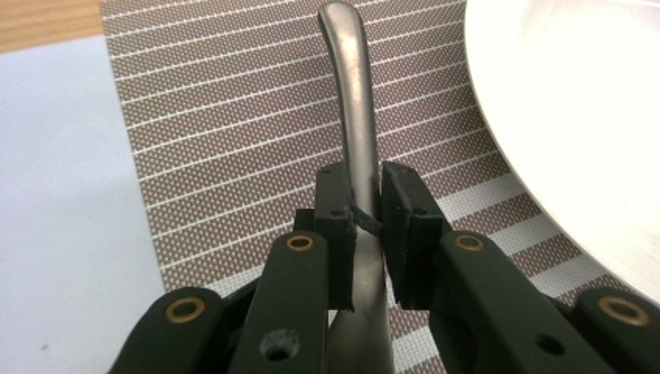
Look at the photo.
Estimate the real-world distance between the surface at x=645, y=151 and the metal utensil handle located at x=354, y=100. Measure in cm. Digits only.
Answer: 15.6
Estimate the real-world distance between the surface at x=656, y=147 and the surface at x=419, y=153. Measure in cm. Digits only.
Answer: 12.0
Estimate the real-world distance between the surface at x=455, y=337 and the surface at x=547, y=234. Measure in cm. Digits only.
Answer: 11.0
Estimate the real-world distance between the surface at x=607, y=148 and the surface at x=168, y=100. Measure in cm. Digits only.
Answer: 21.1
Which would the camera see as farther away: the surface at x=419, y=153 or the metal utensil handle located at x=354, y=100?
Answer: surface at x=419, y=153
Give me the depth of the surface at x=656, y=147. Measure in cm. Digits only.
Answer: 16.7
